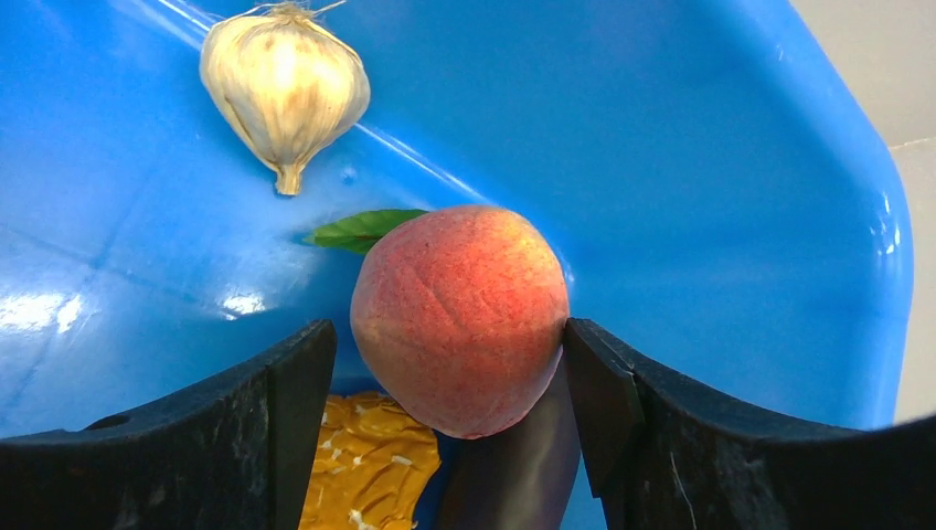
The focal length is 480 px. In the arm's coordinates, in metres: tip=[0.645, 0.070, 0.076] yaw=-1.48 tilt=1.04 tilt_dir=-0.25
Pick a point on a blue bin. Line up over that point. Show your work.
Blue bin: at (655, 122)
Going straight down, the gripper lands at: (449, 327)
Offset right in the image ~ 0.052 m
Offset up in the image ~ 0.064 m
Image right, in the arm's axes = (cos(yaw), sin(yaw)) = (cos(-1.48), sin(-1.48)) = (0.091, -0.996)
Image up, in the arm's axes = (-sin(yaw), cos(yaw)) = (0.996, 0.091)
Move = offset right * image right + offset up * image up = 0.052 * (0.091, -0.996) + 0.064 * (0.996, 0.091) = (0.068, -0.046) m
New position = tip + move = (0.645, 0.070) + (0.068, -0.046) = (0.713, 0.024) m
Length of the move = sqrt(0.068**2 + (-0.046)**2) = 0.082 m
Lined up before the move (within 0.02 m)? 0.082 >= 0.02, so no
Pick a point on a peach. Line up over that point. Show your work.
Peach: at (459, 300)
Going straight down, the gripper lands at: (449, 327)
Offset right in the image ~ -0.007 m, ignoring height (the point only appears right of the landing spot because of the viewpoint)
Offset up in the image ~ 0.009 m
Image right, in the arm's axes = (cos(yaw), sin(yaw)) = (cos(-1.48), sin(-1.48)) = (0.091, -0.996)
Image up, in the arm's axes = (-sin(yaw), cos(yaw)) = (0.996, 0.091)
Move = offset right * image right + offset up * image up = -0.007 * (0.091, -0.996) + 0.009 * (0.996, 0.091) = (0.008, 0.008) m
New position = tip + move = (0.645, 0.070) + (0.008, 0.008) = (0.653, 0.078) m
Length of the move = sqrt(0.008**2 + 0.008**2) = 0.011 m
Lined up before the move (within 0.02 m)? 0.011 < 0.02, so yes
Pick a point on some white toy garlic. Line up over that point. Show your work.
White toy garlic: at (284, 77)
Going straight down, the gripper lands at: (449, 327)
Offset right in the image ~ -0.050 m
Offset up in the image ~ 0.070 m
Image right, in the arm's axes = (cos(yaw), sin(yaw)) = (cos(-1.48), sin(-1.48)) = (0.091, -0.996)
Image up, in the arm's axes = (-sin(yaw), cos(yaw)) = (0.996, 0.091)
Move = offset right * image right + offset up * image up = -0.050 * (0.091, -0.996) + 0.070 * (0.996, 0.091) = (0.065, 0.056) m
New position = tip + move = (0.645, 0.070) + (0.065, 0.056) = (0.710, 0.126) m
Length of the move = sqrt(0.065**2 + 0.056**2) = 0.086 m
Lined up before the move (within 0.02 m)? 0.086 >= 0.02, so no
